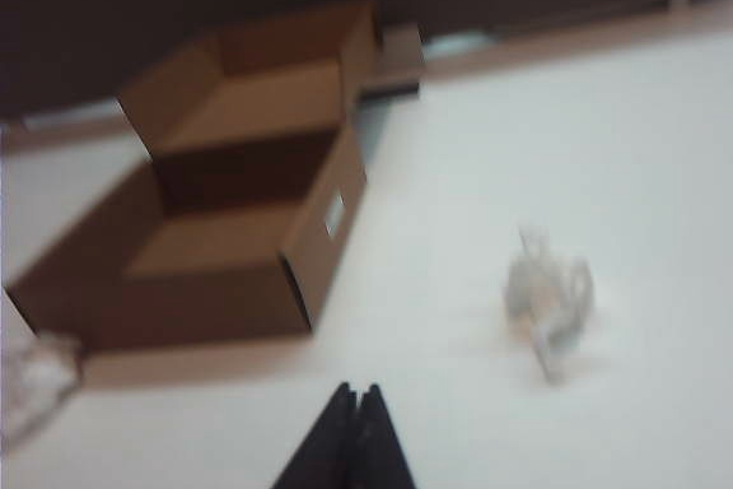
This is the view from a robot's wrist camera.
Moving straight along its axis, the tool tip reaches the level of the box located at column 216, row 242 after thirty-three centimetres.
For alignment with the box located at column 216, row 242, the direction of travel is left.
